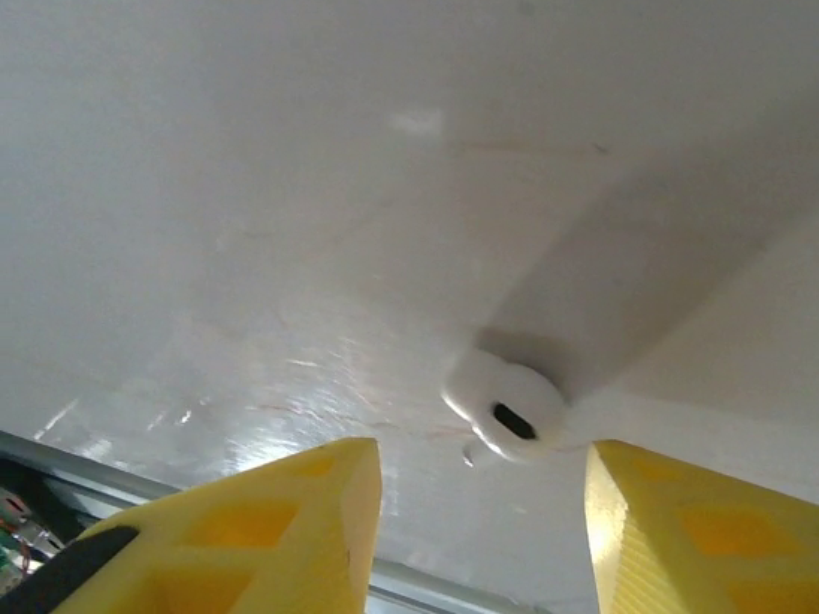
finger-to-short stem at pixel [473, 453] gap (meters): 0.035
